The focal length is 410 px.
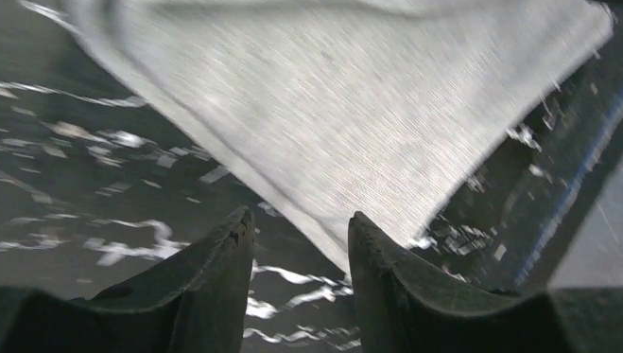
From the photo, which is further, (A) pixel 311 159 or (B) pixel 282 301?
(B) pixel 282 301

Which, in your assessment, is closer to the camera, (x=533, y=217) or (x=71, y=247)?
(x=71, y=247)

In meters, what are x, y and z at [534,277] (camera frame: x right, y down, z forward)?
(0.214, 0.097, 0.395)

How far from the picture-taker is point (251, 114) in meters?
0.20

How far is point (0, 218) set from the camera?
164 millimetres

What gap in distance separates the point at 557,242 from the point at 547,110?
0.504 ft

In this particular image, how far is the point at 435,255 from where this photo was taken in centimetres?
30.9

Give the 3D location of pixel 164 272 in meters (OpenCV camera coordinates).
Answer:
(-0.031, 0.020, 0.087)

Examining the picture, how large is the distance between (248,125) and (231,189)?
0.04m

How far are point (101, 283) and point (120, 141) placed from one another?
0.239 feet

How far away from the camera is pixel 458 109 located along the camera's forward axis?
248 mm

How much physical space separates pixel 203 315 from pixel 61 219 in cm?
13.5

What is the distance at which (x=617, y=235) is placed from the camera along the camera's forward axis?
0.45m

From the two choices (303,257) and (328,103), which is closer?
(328,103)

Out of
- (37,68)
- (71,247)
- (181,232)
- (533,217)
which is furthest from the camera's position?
(533,217)

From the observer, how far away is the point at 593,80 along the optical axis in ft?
1.02

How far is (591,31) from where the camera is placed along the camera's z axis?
0.932ft

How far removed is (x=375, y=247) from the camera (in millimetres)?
104

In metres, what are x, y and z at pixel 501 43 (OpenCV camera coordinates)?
(0.113, -0.079, 0.241)

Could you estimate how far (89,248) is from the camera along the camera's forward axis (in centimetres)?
18.6

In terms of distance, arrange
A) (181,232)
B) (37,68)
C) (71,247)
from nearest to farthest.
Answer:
(37,68), (71,247), (181,232)

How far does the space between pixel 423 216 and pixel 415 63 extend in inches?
4.33
